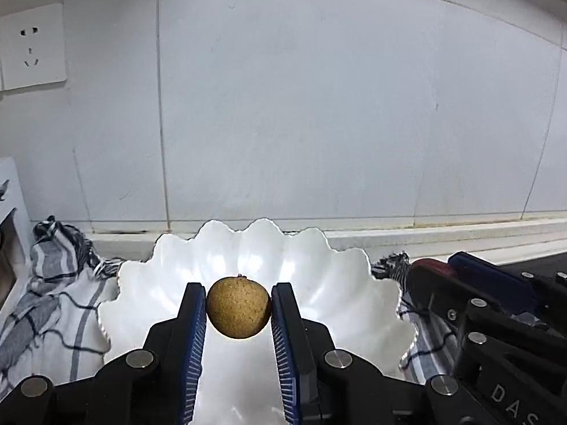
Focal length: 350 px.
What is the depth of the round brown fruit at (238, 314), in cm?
12.0
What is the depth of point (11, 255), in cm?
37.7
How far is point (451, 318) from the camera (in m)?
0.125
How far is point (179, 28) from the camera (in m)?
0.332
